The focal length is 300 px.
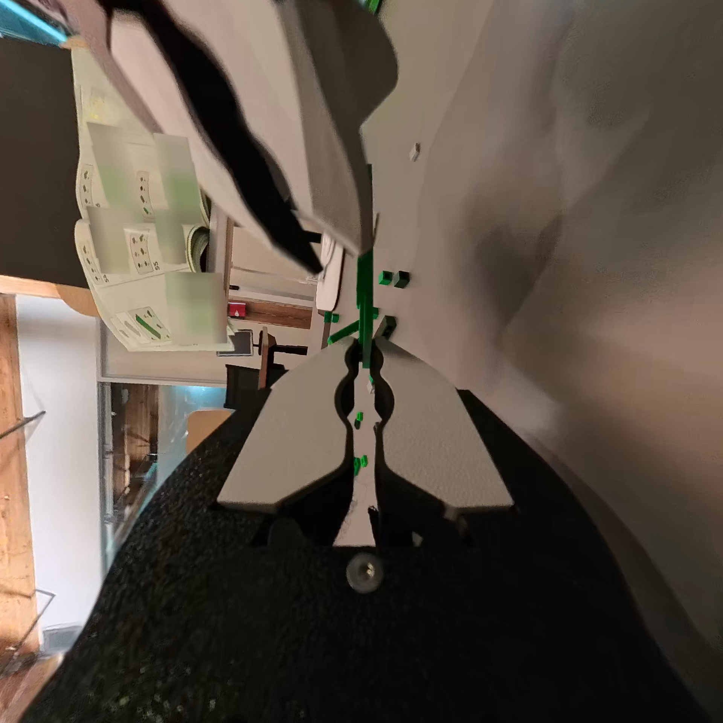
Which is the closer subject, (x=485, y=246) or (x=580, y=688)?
(x=580, y=688)

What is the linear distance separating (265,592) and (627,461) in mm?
96

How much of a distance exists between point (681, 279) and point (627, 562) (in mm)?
75

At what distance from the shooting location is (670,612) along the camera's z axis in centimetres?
7.2

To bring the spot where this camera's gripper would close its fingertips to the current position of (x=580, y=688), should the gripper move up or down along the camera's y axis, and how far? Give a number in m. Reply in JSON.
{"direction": "down", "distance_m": 0.051}

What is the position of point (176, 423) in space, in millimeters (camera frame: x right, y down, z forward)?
(-2312, 768, 3782)

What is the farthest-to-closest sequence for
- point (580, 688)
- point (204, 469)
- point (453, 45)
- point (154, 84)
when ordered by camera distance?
1. point (453, 45)
2. point (154, 84)
3. point (204, 469)
4. point (580, 688)

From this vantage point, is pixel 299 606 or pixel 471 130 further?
pixel 471 130

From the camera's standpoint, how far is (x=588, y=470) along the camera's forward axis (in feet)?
0.305

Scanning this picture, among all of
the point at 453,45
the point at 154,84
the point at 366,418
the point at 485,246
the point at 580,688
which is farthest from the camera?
the point at 366,418

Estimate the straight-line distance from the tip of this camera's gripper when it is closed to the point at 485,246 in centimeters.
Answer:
7.5

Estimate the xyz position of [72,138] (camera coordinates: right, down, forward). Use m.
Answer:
(-0.370, -0.286, 0.388)

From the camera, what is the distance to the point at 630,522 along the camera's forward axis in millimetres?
82

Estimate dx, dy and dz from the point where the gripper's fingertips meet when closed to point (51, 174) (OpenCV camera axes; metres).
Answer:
(-0.404, -0.235, 0.251)

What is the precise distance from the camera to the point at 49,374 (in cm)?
319.2

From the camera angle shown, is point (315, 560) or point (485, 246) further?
point (485, 246)

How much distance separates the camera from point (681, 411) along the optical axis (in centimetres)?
7.4

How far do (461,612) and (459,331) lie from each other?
0.431 ft

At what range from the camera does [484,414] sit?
0.284ft

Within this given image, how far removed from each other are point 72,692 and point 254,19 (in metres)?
0.120

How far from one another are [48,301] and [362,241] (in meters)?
4.356

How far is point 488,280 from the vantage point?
0.465 feet

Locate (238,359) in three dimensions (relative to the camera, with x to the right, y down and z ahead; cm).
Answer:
(-150.8, -2.5, 372.0)

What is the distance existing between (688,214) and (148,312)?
0.499 meters

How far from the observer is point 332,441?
0.078 meters

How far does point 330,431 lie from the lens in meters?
0.081

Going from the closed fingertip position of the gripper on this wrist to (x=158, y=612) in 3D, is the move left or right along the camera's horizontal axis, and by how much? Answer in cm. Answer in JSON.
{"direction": "left", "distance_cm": 3.0}
